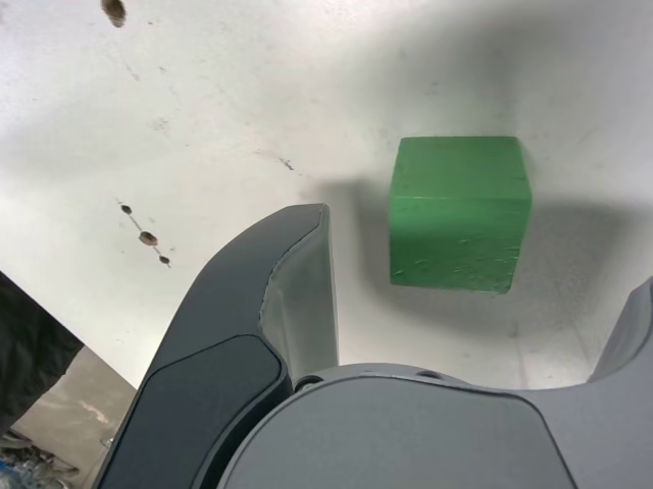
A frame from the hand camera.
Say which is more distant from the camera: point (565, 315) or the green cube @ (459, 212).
point (565, 315)
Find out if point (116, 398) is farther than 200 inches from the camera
no
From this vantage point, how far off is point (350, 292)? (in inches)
about 8.3 inches
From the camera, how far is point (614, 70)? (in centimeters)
about 11.8 centimeters
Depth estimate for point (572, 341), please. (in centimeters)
about 19.4 centimeters
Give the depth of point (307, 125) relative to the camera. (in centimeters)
about 15.5 centimeters
